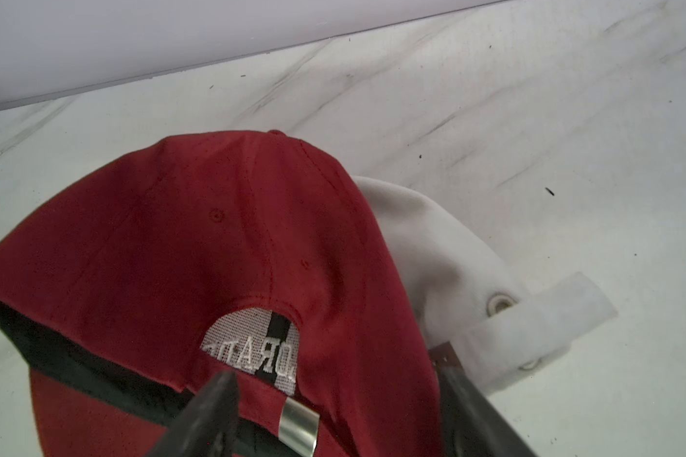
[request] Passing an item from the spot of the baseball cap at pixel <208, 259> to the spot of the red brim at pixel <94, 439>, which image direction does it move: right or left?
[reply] left
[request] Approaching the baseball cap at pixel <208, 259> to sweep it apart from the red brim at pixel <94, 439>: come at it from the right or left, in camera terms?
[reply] left
